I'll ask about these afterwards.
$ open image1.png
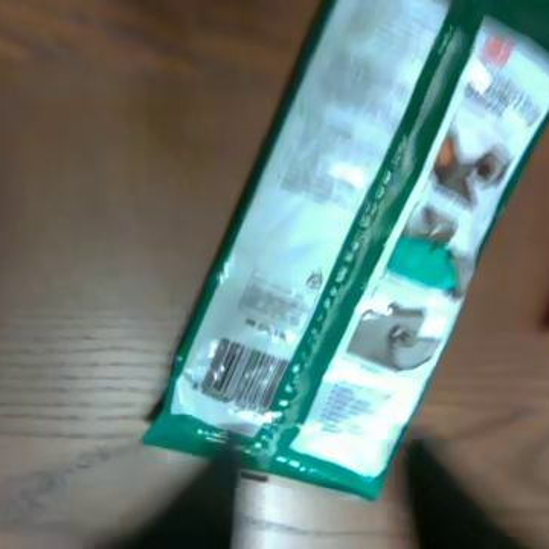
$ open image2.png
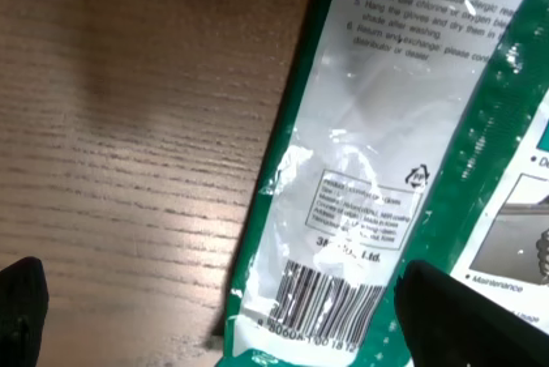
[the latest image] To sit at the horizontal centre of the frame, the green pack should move left.
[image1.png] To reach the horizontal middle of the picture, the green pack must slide left.
